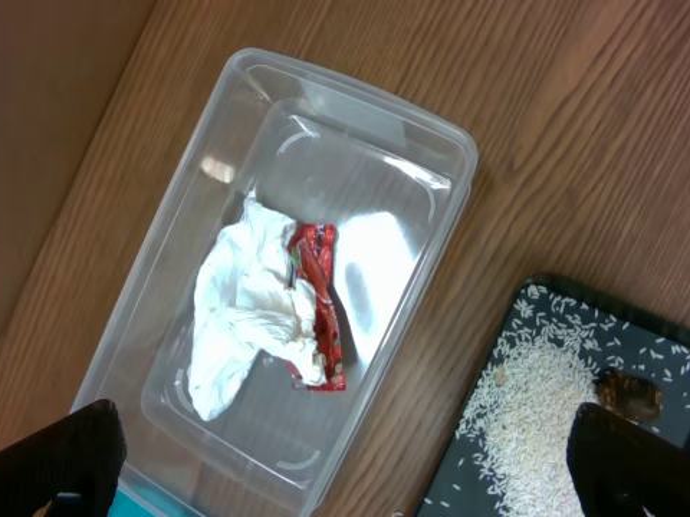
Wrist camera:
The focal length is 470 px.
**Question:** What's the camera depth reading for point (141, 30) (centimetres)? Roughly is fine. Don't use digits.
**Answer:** forty-five centimetres

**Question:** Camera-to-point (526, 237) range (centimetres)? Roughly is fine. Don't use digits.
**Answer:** thirty-seven centimetres

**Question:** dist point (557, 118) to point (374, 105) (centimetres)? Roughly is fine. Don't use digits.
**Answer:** seventeen centimetres

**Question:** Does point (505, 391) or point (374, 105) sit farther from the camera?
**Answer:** point (505, 391)

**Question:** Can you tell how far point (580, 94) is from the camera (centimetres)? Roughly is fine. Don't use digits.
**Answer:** thirty-seven centimetres

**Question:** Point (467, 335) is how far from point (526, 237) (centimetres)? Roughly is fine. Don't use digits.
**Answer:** nine centimetres

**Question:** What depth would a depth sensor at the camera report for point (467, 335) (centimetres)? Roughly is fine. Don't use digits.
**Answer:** thirty-eight centimetres

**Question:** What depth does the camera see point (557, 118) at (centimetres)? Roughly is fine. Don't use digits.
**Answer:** thirty-seven centimetres

